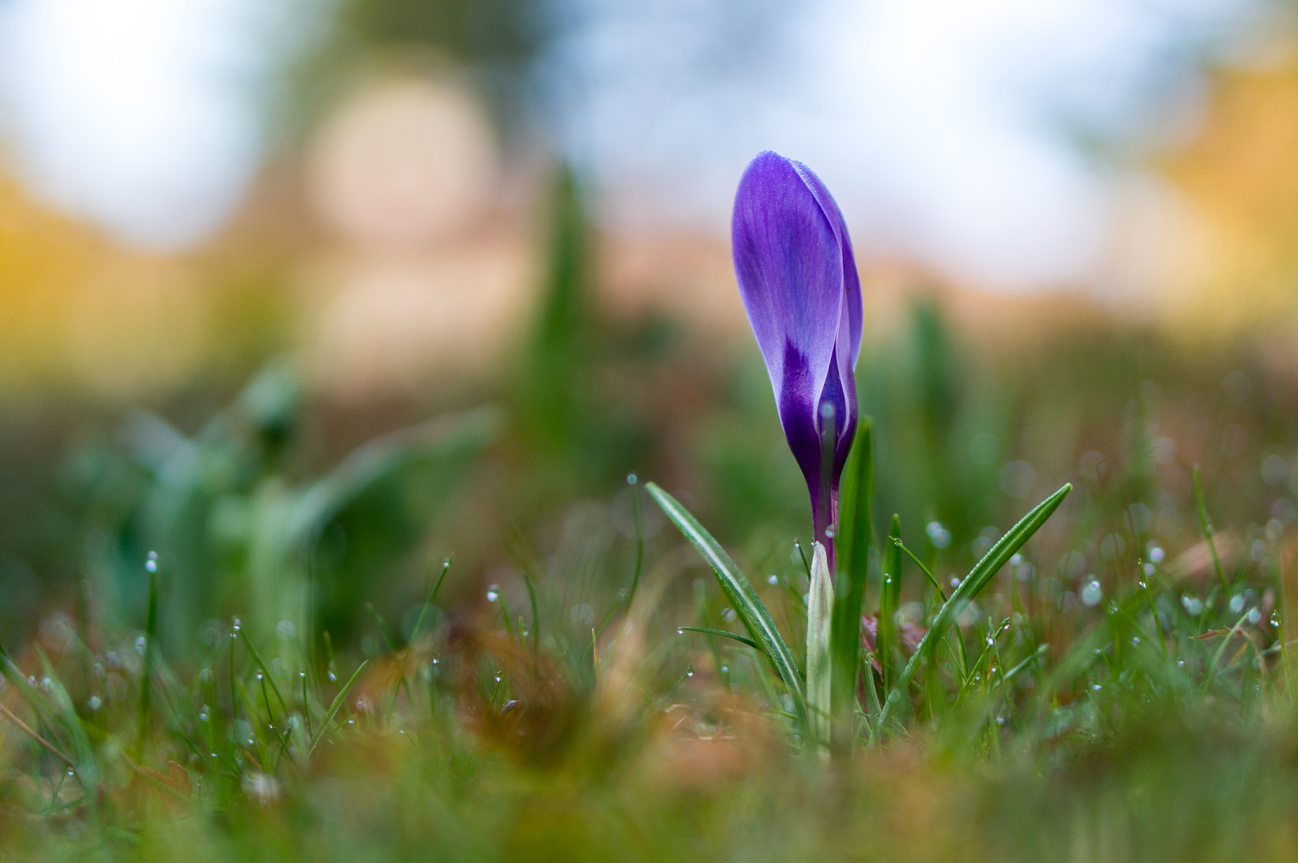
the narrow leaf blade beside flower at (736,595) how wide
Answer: That'd be about 4mm.
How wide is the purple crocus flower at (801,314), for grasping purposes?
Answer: I'd say 15mm.
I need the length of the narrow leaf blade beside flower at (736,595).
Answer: Around 38mm long.
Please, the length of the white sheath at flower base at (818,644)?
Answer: It's 25mm long.
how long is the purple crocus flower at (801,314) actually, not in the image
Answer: That's around 56mm.
